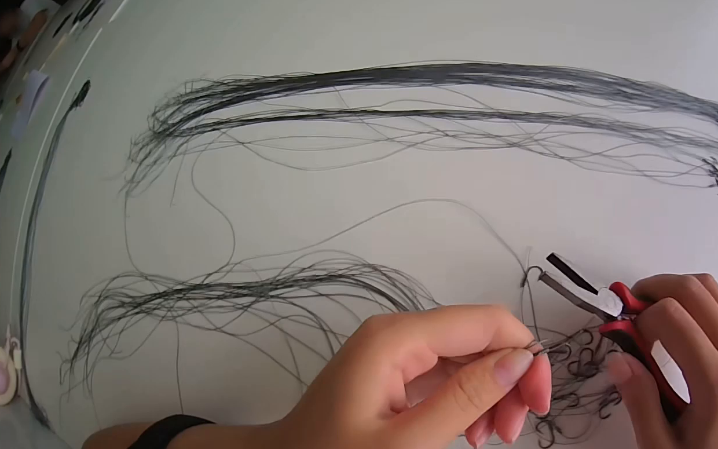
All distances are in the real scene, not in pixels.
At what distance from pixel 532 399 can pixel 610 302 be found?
6.4 centimetres

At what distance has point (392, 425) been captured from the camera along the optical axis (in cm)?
9.6

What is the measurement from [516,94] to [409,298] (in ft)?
0.486

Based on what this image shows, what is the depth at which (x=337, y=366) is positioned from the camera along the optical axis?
112mm

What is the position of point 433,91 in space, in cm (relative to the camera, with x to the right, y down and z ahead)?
(4.5, -8.9, 22.1)

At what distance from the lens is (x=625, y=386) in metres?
0.107

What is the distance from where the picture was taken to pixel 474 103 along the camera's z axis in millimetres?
212

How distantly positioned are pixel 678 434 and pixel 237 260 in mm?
261

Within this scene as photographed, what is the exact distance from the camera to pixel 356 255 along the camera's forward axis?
0.201 metres

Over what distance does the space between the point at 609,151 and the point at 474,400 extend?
0.587ft

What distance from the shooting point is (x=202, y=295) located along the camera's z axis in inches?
8.83

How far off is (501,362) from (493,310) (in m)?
0.019

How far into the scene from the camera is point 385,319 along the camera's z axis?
0.376 ft

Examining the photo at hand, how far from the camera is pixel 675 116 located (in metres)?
0.174

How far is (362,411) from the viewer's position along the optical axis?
99mm

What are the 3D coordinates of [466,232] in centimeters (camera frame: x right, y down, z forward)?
(5.8, 0.4, 18.9)

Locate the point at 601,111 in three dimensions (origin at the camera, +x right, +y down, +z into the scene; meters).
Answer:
(0.154, -0.082, 0.189)
